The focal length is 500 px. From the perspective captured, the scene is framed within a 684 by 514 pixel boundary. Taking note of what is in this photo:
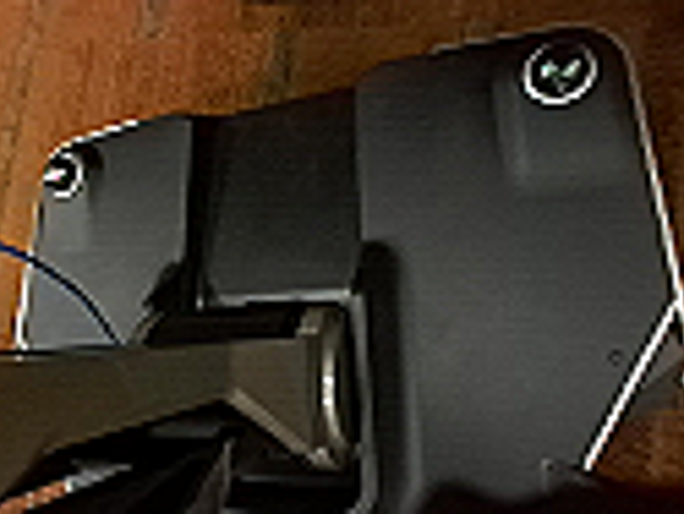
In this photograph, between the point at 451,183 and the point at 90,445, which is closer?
the point at 90,445

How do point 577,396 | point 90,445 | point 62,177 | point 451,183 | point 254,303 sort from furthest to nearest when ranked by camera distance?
point 62,177, point 254,303, point 451,183, point 577,396, point 90,445

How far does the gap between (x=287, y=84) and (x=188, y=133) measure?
0.312 meters

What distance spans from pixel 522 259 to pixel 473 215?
0.052 meters

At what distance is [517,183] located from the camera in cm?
41.3

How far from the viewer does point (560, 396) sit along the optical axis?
369 millimetres

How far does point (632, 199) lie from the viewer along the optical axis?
0.386 m

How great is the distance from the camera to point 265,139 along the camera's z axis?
0.547 m

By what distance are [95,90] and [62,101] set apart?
8.0cm

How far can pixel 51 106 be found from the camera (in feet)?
3.065

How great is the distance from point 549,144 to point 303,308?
239 mm

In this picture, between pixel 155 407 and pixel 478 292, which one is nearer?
pixel 155 407

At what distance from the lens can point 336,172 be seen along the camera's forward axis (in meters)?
0.496

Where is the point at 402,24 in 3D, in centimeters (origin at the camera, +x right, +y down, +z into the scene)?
(9.0, -35.4, 75.7)

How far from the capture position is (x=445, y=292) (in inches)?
15.97

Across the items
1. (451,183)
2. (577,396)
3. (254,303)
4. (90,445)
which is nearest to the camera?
(90,445)

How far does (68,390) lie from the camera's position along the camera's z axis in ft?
0.547

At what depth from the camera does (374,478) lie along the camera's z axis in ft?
1.174

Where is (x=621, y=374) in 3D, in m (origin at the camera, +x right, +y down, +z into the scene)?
(0.195, 0.083, 0.360)

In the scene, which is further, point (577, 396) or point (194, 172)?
point (194, 172)

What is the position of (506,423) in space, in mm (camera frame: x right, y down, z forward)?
(121, 124, 374)

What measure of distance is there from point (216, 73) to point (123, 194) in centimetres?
38.5

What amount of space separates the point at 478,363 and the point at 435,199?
0.139 m
